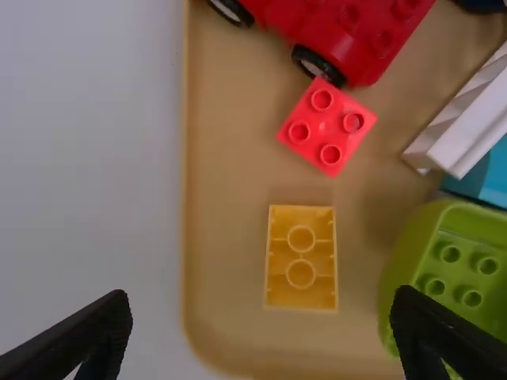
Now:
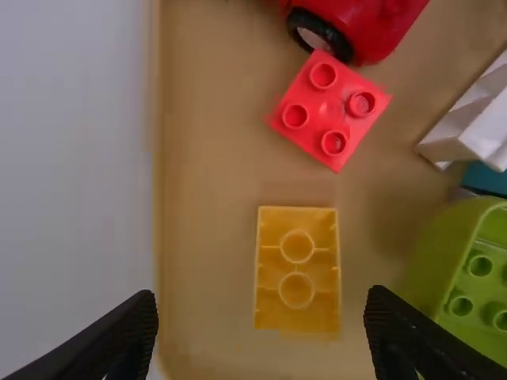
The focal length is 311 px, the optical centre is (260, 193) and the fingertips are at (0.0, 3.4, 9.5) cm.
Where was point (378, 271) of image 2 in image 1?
[369, 259]
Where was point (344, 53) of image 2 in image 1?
[339, 81]
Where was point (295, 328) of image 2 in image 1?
[300, 304]
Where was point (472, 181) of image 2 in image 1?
[448, 185]
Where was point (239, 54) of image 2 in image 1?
[252, 78]
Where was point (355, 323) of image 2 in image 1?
[350, 304]
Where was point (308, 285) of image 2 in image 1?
[311, 270]
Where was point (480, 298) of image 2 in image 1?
[452, 280]
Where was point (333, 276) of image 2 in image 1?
[331, 263]
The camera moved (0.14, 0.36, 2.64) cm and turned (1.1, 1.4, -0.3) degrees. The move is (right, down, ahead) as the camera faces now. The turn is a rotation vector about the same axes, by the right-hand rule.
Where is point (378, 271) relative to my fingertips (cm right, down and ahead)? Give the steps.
In image 1: (369, 259)
Lens distortion: small
Without the rotation = (369, 259) rotated by (-1.1, -1.4, 0.3) degrees = (361, 265)
Shift in x = 361 - 378 = -17 px
Pixels from centre = 361 - 260 = 101 px
Depth = (focal length * move right - pixels from centre * move ahead) / shift = (311 * 0.14 - 101 * 2.64) / (-17) = (43.54 - 266.64) / (-17) = -223.1 / (-17) = 13.1 cm
Right of the camera = (x - centre x) * depth / focal length = (378 - 260) * 13.1 / 311 = 5.0 cm
Down from the camera = (y - centre y) * depth / focal length = (271 - 193) * 13.1 / 311 = 3.3 cm
From the fingertips = (right, down, depth) - fingertips = (5.0, 3.3, 13.1) - (0.0, 3.4, 9.5) = (5.0, -0.1, 3.6) cm
Would closing now pinch that exact spot? no
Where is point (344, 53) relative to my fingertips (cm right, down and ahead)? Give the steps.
In image 1: (339, 81)
Lens distortion: small
Without the rotation = (339, 81) rotated by (-1.1, -1.4, 0.3) degrees = (331, 89)
Shift in y = 89 - 53 = 36 px
Pixels from centre = 89 - 193 = -104 px
Depth = (focal length * move down - pixels from centre * move ahead) / shift = (311 * 0.36 - (-104) * 2.64) / 36 = (111.96 - (-274.56)) / 36 = 386.52 / 36 = 10.7 cm
Right of the camera = (x - centre x) * depth / focal length = (344 - 260) * 10.7 / 311 = 2.9 cm
Down from the camera = (y - centre y) * depth / focal length = (53 - 193) * 10.7 / 311 = -4.8 cm
From the fingertips = (right, down, depth) - fingertips = (2.9, -4.8, 10.7) - (0.0, 3.4, 9.5) = (2.9, -8.2, 1.2) cm
Would closing now pinch that exact spot? no
